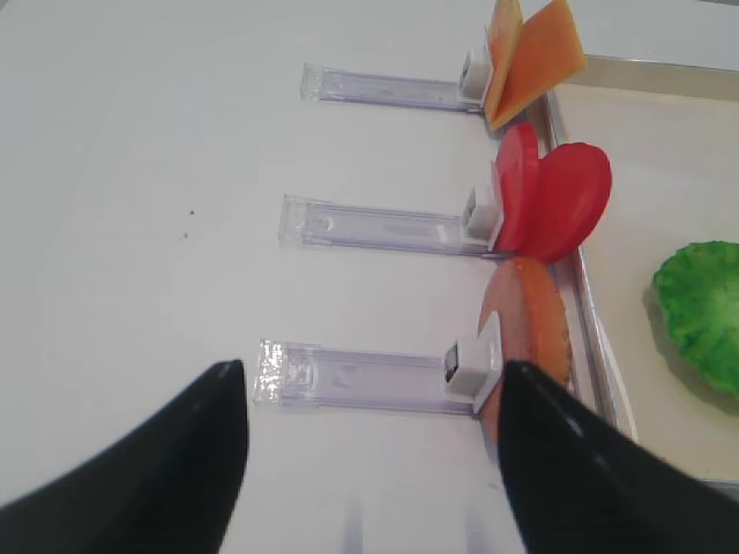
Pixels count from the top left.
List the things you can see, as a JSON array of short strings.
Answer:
["clear plastic strips", "white blocks", "orange slices", "red slices", "brown patty-like pieces", "ruffled green piece", "pale tray", "white surface", "dark gripper fingers"]
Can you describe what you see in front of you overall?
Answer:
I see a white surface with three clear plastic strips, each with a white block at its right end. Flat orange, red and brown pieces that look like toy food lean by the blocks, and a ruffled green piece sits in a pale tray on the right. Two dark, blurry gripper fingers show at the bottom.
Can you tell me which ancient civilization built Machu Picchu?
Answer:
The Inca
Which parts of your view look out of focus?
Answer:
The dark gripper fingers
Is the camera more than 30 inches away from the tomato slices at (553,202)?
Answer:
Nope
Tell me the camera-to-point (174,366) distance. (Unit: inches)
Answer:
Roughly 12.7 inches
